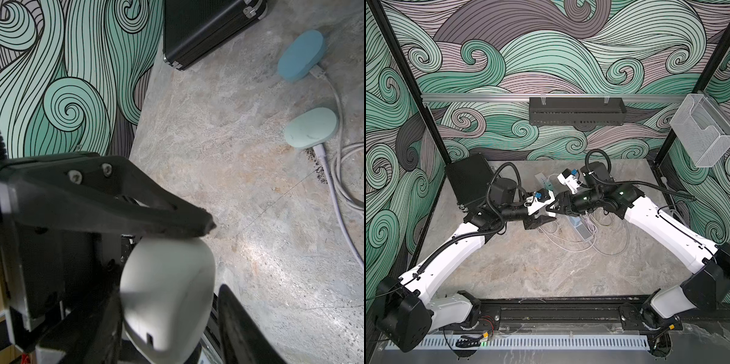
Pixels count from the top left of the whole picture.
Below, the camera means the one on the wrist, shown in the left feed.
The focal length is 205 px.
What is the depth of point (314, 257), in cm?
27.6
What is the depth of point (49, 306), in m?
0.11
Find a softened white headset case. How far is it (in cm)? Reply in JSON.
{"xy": [165, 284], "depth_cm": 7.8}
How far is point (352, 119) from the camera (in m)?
0.26
